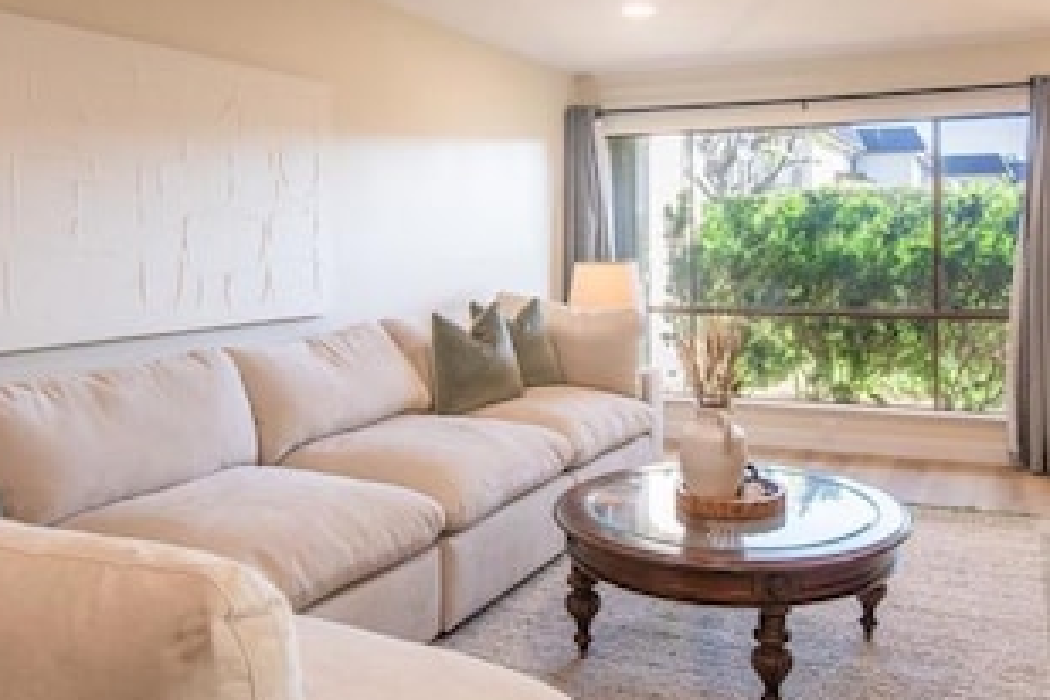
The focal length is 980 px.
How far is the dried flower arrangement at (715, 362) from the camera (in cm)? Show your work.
Endpoints: (711, 314), (711, 409)
Physical size ≈ 29.4 cm
Size in the image = 409 − 314 = 95 px
Distance from the camera = focal length × physical size ÷ size in the image = 980 × 29.4 ÷ 95 = 303.3 cm
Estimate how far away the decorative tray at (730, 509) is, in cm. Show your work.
Endpoints: (678, 510), (785, 495)
Physical size ≈ 32.3 cm
Size in the image = √((785 − 678)² + (510 − 495)²) = 108 px
Distance from the camera = focal length × physical size ÷ size in the image = 980 × 32.3 ÷ 108 = 293.1 cm
